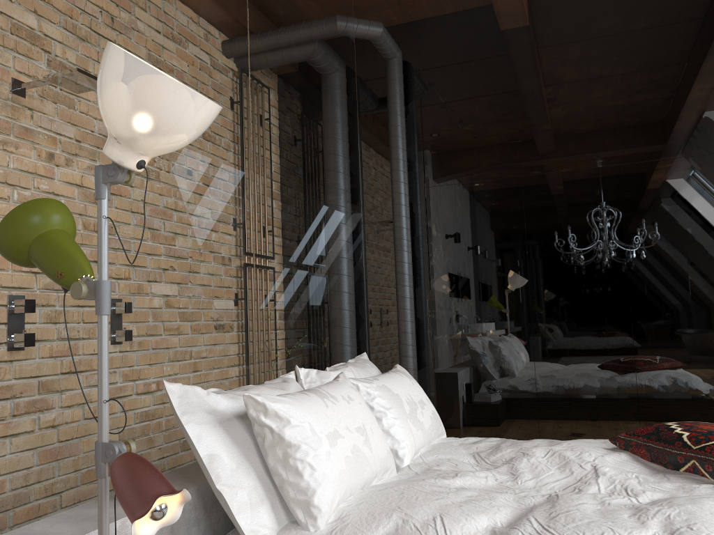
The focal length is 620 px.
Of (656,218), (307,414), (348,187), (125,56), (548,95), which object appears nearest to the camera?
(125,56)

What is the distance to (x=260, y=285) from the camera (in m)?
2.72

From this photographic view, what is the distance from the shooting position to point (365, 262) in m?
4.96

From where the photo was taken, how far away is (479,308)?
462cm

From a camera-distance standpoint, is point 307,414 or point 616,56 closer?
point 307,414

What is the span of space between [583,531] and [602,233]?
3.14 meters

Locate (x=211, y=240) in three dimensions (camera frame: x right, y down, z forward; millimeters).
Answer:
(-560, -103, 2384)

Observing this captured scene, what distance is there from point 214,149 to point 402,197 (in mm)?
2371

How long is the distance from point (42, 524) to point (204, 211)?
1201 millimetres

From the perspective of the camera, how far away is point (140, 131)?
4.13ft

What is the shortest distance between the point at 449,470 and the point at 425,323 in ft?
8.30

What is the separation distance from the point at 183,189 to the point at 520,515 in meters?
1.56

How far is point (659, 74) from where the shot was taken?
4294mm

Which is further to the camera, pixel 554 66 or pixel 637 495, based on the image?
pixel 554 66

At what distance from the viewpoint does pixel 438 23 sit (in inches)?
192

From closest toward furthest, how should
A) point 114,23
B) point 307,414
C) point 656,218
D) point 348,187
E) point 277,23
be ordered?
1. point 307,414
2. point 114,23
3. point 277,23
4. point 348,187
5. point 656,218

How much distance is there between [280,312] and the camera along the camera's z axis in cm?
288

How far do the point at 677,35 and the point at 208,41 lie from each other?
3412 millimetres

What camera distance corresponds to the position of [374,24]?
4325 millimetres

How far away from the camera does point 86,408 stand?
1741 mm

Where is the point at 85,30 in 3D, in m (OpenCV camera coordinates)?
(-0.81, -0.70, 1.84)

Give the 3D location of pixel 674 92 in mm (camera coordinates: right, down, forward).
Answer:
(2184, -1206, 4252)

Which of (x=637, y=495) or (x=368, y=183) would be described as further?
(x=368, y=183)
